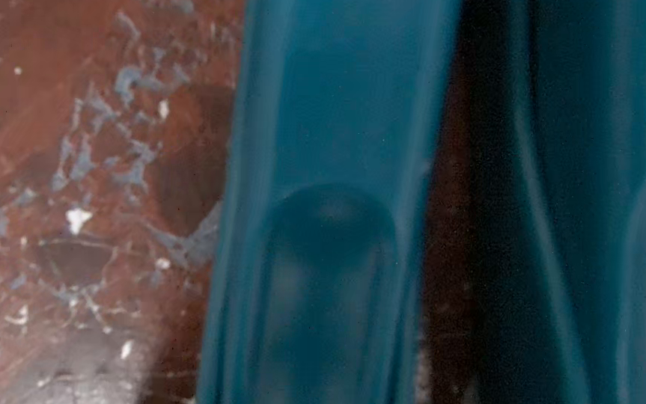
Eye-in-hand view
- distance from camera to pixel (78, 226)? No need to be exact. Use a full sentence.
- From the viewpoint of this photo, pixel (78, 226) is 9 cm away.
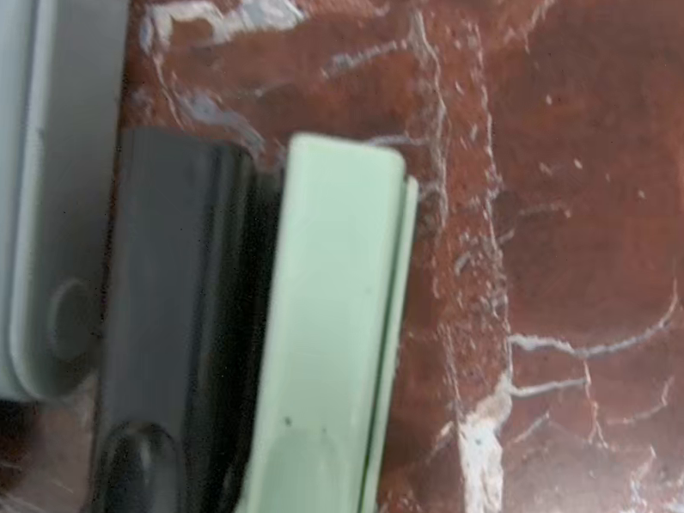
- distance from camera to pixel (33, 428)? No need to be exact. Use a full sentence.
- From the viewpoint of this photo, pixel (33, 428) is 14 cm away.
